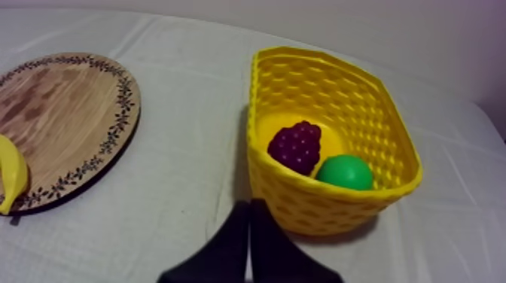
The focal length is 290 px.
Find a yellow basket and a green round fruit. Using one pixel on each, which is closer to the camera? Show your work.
Yellow basket: pixel (376, 135), depth ≈ 34.8 cm
Green round fruit: pixel (344, 172), depth ≈ 28.2 cm
Comparison: 28.2 < 34.8
Answer: green round fruit
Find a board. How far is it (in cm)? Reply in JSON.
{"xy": [63, 105], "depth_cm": 33.2}
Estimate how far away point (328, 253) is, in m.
0.285
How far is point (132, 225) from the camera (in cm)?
25.7
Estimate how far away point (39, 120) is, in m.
0.306
